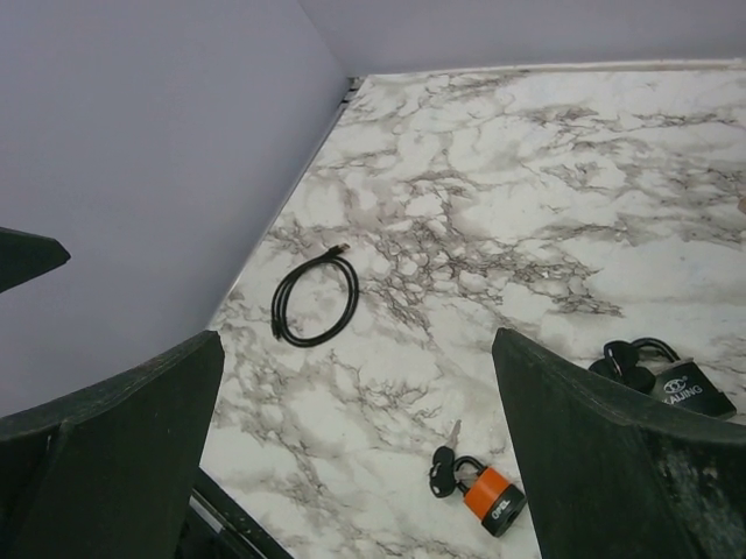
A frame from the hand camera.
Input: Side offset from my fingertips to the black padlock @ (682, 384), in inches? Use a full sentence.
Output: The arm's lateral step to align the jaws with the black padlock @ (682, 384) is 10.3 in to the right.
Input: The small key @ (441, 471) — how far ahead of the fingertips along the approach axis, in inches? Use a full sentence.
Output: To be level with the small key @ (441, 471), the gripper must still advance 2.5 in.
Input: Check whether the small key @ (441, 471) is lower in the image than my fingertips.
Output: Yes.
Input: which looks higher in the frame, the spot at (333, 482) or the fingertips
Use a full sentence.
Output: In the frame, the fingertips appear higher than the spot at (333, 482).
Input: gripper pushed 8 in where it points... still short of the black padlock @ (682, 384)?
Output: no
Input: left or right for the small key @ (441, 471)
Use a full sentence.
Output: Compared with the jaws, the small key @ (441, 471) is off to the right.
